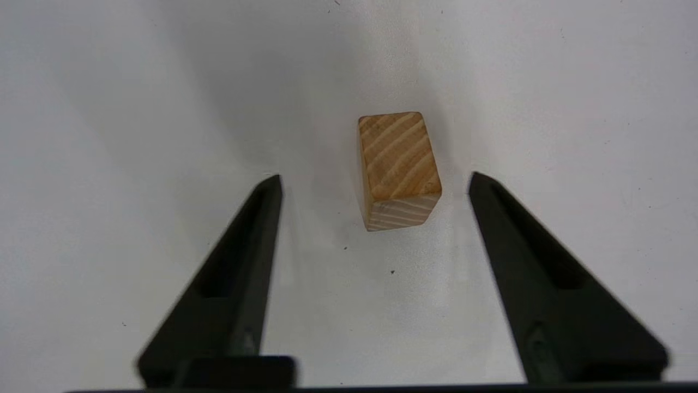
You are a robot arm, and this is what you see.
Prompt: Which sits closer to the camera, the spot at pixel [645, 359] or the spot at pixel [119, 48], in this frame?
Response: The spot at pixel [645, 359].

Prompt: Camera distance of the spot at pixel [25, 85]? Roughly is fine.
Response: 5 in.

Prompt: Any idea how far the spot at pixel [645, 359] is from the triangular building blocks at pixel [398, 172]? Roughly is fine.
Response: 3 in.

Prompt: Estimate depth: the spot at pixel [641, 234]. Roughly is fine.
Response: 7 in.

